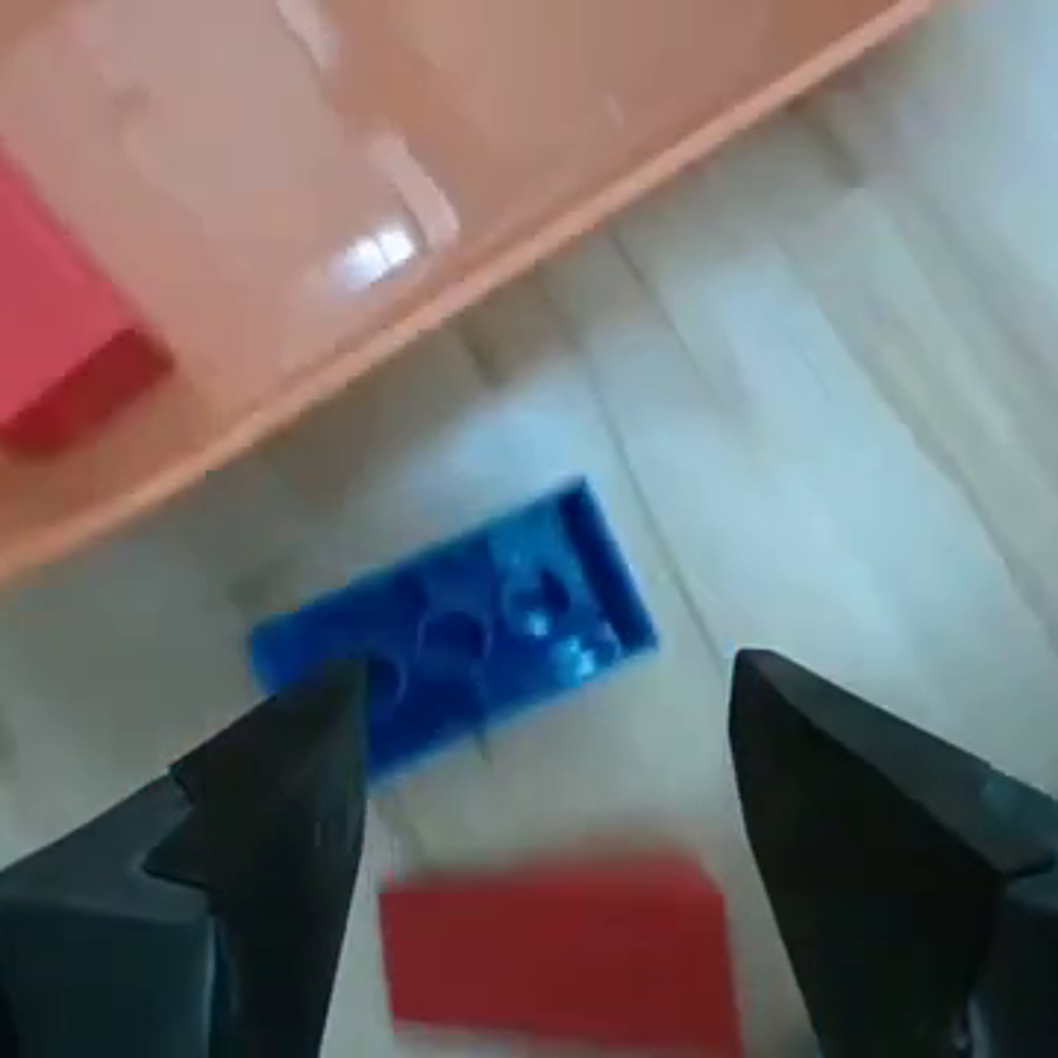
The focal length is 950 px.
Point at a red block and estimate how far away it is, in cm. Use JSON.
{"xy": [559, 956], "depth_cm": 17.2}
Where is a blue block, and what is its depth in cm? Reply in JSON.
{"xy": [456, 630], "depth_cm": 17.2}
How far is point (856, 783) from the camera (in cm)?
7.6
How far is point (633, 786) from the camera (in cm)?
18.4
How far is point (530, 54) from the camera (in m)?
0.180
